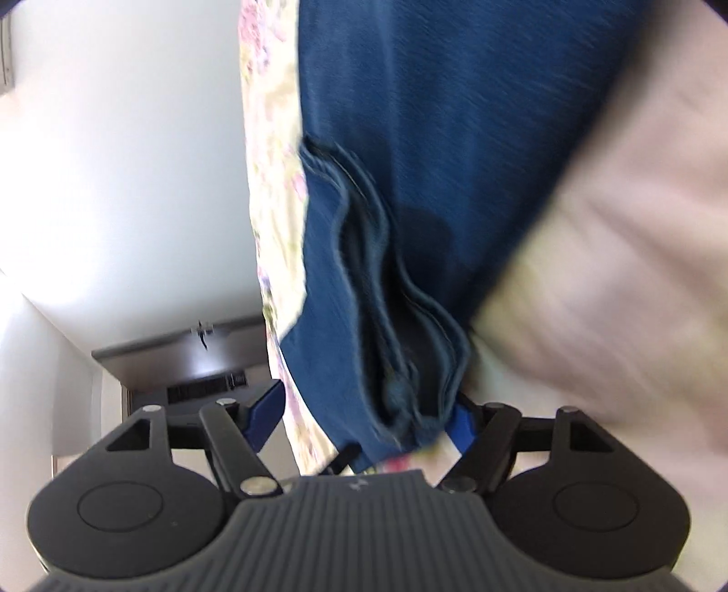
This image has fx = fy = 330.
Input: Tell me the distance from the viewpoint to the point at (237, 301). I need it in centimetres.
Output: 248.6 centimetres
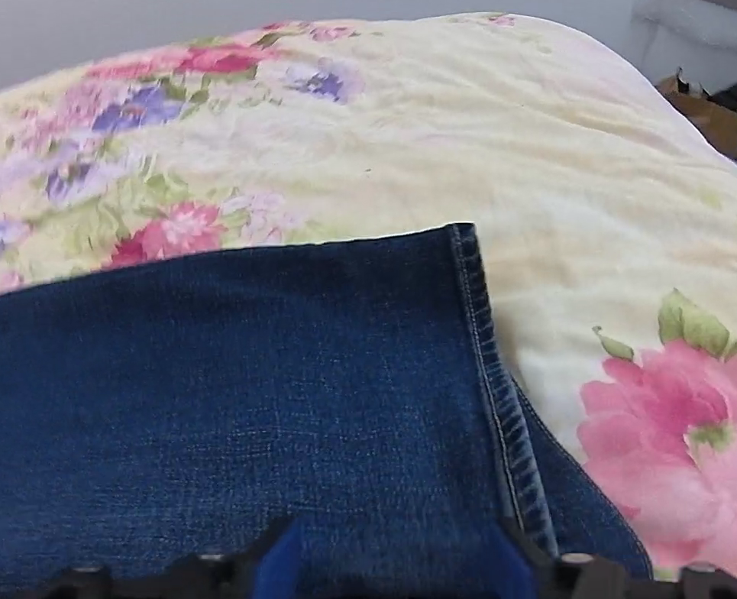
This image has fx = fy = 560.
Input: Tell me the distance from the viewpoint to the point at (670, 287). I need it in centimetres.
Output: 28.7 centimetres
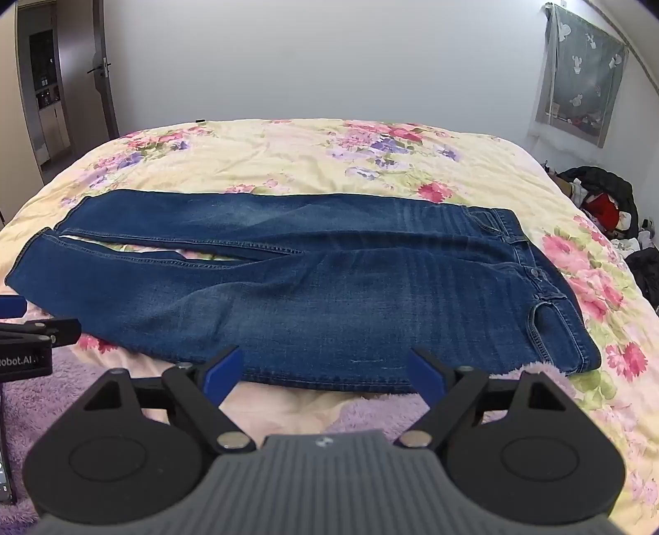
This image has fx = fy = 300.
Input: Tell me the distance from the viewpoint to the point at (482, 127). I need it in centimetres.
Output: 187.2 centimetres
